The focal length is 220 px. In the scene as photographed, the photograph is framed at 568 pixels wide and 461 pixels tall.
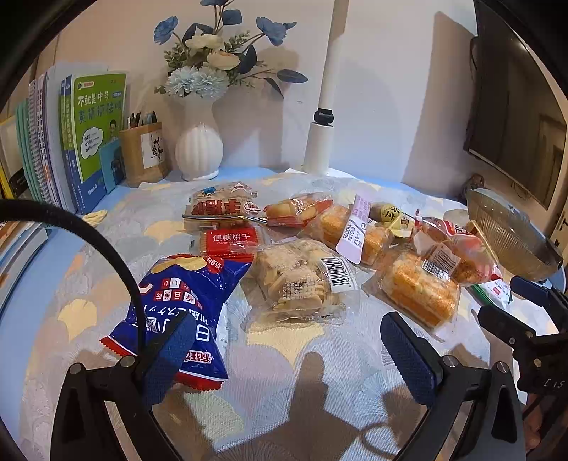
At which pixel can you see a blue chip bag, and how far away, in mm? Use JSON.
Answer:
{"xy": [178, 305], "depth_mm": 118}

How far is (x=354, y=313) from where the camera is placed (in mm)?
172

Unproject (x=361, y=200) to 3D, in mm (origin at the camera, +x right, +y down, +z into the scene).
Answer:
(92, -59, 248)

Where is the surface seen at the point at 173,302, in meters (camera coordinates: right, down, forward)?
(-0.068, 0.032, 0.119)

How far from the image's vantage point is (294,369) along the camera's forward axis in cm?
13.2

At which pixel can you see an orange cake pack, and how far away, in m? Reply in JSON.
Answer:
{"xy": [419, 287], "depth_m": 0.162}

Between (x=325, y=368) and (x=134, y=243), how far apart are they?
23.3 centimetres

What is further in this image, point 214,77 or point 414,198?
point 414,198

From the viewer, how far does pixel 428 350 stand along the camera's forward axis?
68 mm

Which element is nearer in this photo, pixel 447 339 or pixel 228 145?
pixel 447 339

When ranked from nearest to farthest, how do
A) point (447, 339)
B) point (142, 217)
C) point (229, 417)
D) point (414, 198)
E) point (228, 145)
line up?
point (229, 417), point (447, 339), point (142, 217), point (414, 198), point (228, 145)

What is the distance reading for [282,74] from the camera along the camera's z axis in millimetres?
305

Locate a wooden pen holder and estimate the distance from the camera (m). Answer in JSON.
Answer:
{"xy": [142, 153], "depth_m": 0.316}

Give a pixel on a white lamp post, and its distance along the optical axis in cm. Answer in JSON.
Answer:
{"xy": [320, 142], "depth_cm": 35.7}

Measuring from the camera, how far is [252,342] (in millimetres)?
145

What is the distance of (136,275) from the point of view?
6.87 inches

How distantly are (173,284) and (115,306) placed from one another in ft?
0.266

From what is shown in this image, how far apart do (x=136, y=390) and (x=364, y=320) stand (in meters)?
0.166

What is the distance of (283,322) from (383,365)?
85 mm

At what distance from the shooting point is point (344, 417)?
10.5 centimetres

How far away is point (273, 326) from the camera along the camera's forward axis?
0.157 meters
